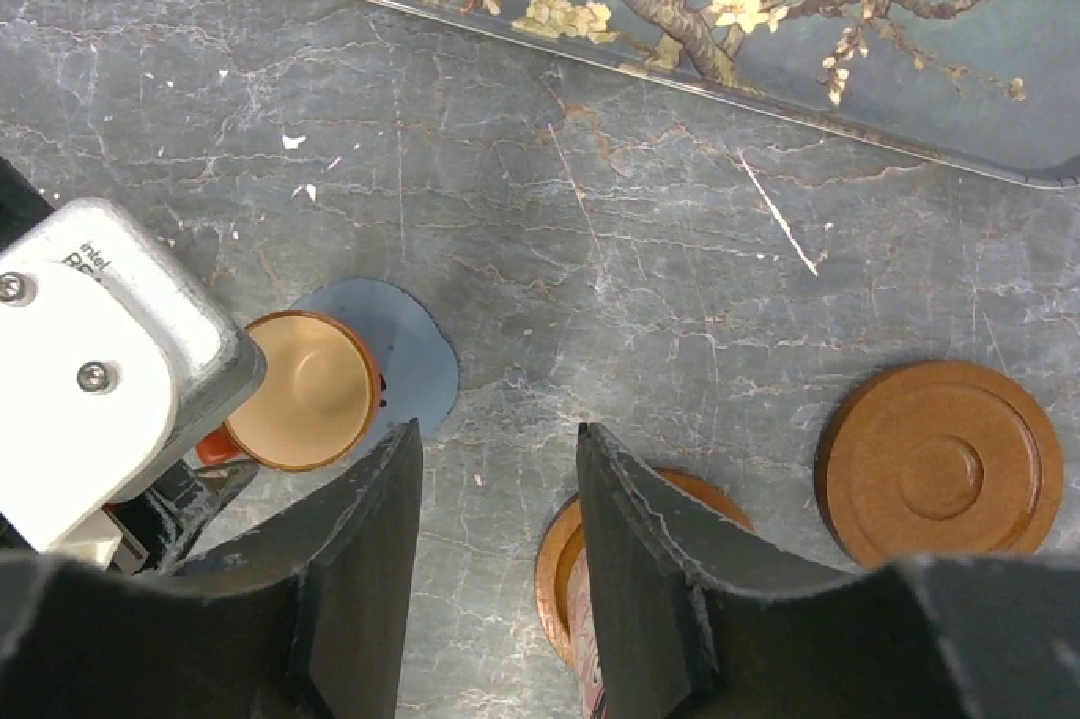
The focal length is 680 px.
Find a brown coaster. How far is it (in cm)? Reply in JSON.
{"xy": [937, 460], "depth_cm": 31.4}
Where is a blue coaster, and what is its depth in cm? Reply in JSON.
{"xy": [367, 302], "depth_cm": 32.3}
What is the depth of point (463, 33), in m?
0.317
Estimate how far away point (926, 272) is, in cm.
31.8
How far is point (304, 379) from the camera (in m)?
0.285
